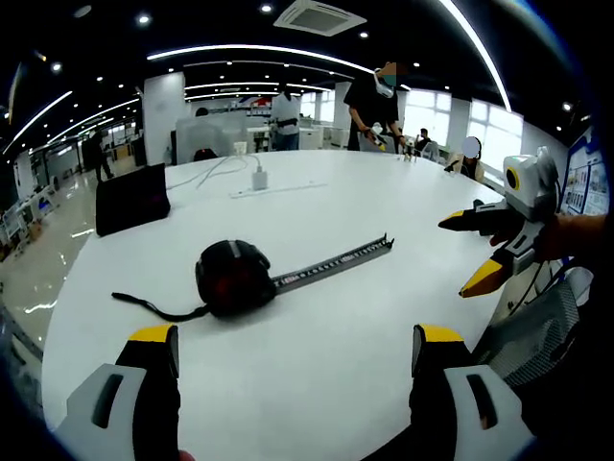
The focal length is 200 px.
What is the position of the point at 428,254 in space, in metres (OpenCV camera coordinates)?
(0.254, 0.039, 0.352)

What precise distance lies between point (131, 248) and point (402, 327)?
1.642 feet

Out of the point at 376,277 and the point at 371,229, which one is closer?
the point at 376,277

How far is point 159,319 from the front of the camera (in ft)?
0.661

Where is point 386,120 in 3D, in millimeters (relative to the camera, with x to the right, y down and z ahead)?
(722, -982, 1444)

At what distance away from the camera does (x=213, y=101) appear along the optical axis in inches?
204.68

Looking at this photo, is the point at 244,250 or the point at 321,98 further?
the point at 321,98

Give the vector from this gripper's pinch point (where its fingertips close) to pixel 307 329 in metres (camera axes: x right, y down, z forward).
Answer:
(0.003, 0.053, 0.105)

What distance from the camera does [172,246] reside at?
0.332 metres

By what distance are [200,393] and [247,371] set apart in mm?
58

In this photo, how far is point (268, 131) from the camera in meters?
3.165

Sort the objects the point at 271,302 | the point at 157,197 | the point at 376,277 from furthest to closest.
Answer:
the point at 157,197 > the point at 376,277 > the point at 271,302

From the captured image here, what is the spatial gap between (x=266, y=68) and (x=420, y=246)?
6680 millimetres

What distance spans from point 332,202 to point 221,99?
23.042 ft

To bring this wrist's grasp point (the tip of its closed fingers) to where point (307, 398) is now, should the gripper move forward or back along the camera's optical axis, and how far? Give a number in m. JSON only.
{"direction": "forward", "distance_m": 0.035}

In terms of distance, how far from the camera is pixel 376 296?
0.866 ft

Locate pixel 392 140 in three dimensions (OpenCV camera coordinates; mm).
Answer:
(787, -816, 1507)

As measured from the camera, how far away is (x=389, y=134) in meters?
1.516

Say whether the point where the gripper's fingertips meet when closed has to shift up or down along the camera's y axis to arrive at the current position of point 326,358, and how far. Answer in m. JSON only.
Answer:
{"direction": "down", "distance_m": 0.075}

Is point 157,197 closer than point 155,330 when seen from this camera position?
No

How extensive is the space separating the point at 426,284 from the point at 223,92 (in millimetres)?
7393

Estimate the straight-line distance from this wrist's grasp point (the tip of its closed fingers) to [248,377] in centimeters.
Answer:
11.5

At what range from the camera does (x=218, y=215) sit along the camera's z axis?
0.437m

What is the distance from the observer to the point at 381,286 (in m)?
0.280

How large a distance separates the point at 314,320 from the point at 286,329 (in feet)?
0.119

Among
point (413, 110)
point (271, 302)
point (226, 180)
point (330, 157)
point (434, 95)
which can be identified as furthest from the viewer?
point (413, 110)

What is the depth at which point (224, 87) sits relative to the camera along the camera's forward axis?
5070 mm
